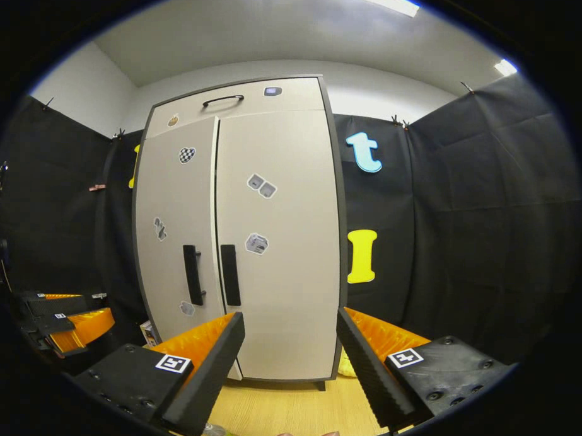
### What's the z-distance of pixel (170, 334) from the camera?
15.8 in.

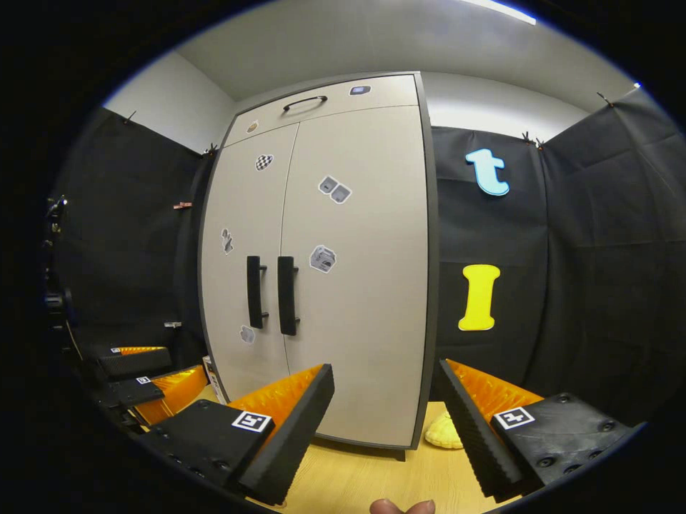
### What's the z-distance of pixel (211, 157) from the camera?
46.8 in.

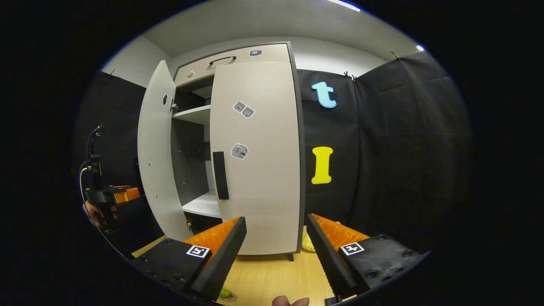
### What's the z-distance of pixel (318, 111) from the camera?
38.8 in.

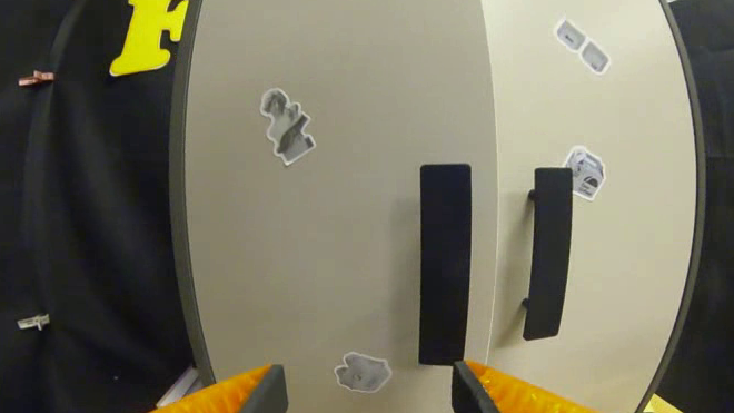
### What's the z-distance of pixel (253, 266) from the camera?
11.3 in.

